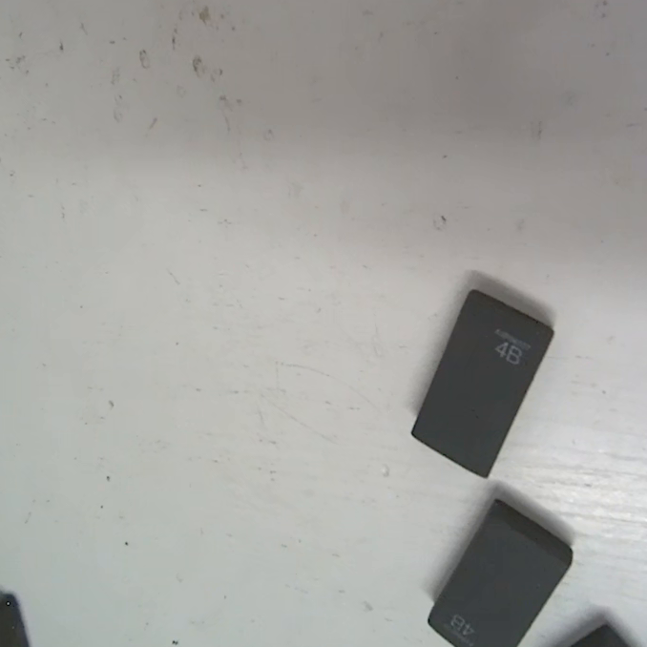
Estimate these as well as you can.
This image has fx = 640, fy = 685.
Find the distance between the dark eraser at (512, 566) and the camera. -> about 18.3 cm
Give me the range from the camera to the black eraser at (500, 339). -> about 17.5 cm
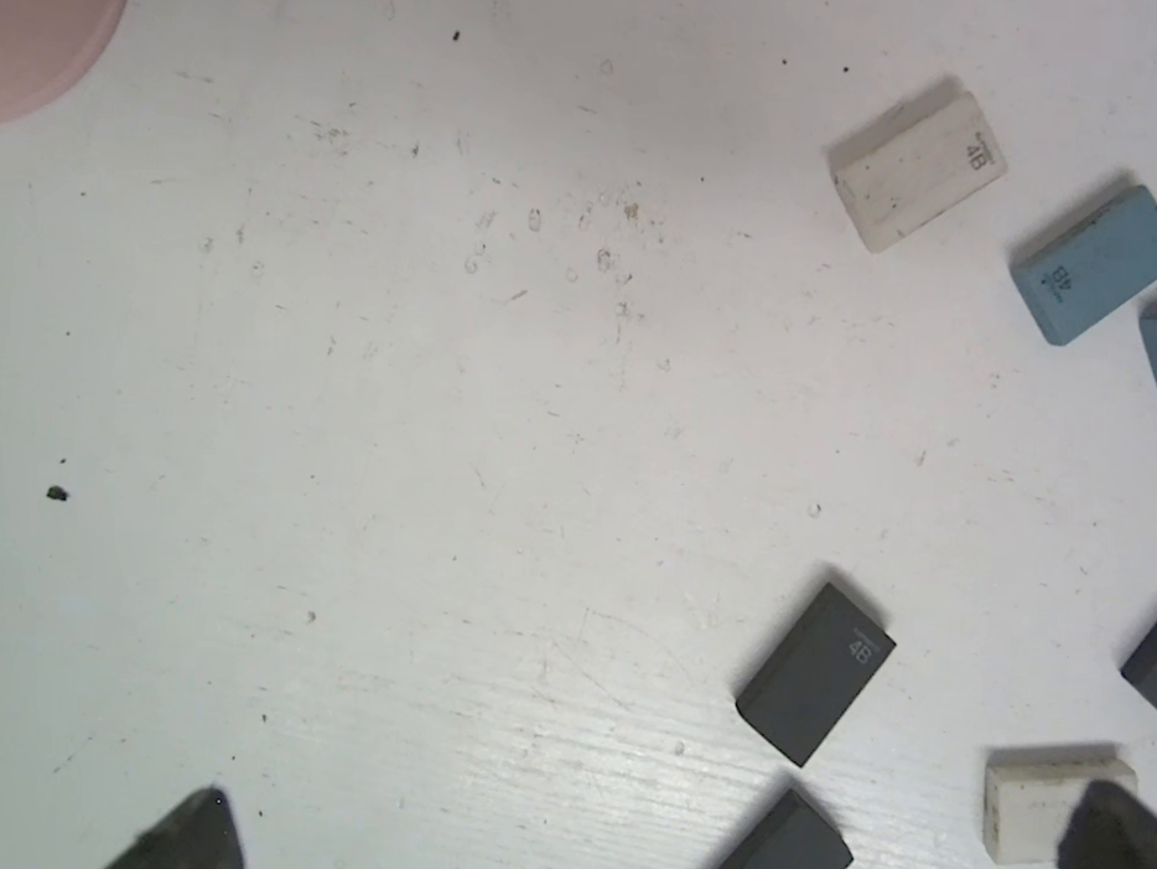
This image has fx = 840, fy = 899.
Find the distance between the off-white eraser at (932, 164) and the camera. -> about 23.6 cm
Give me the range from the camera to the dark eraser at (808, 686). -> about 24.0 cm
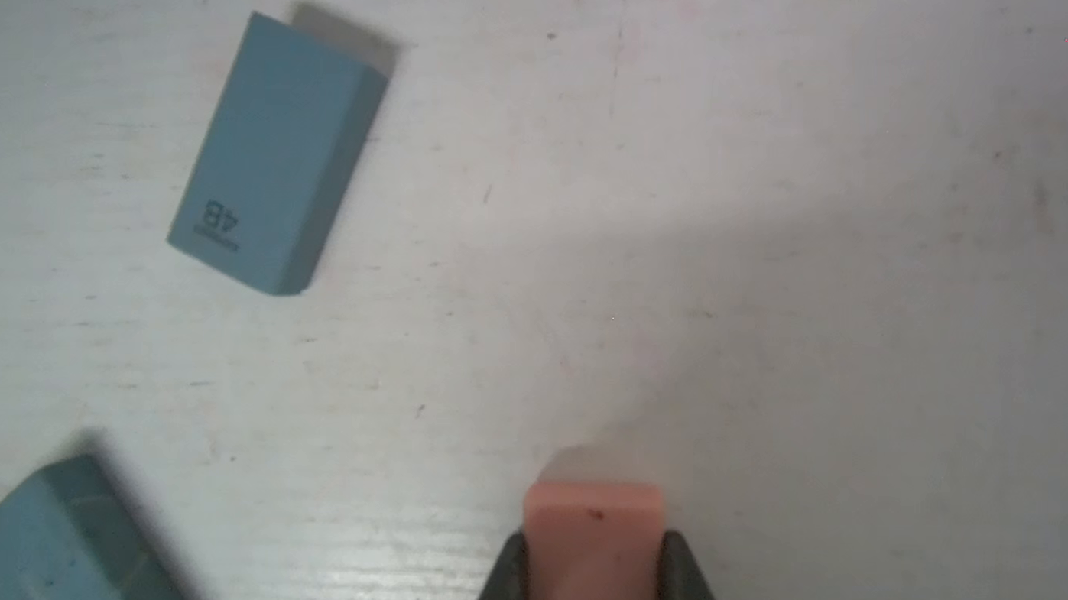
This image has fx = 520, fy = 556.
Find the distance between the pink eraser at (591, 524) and the camera. -> about 8.2 cm
Give me the range from the camera to the blue eraser at (300, 97). -> about 8.4 cm
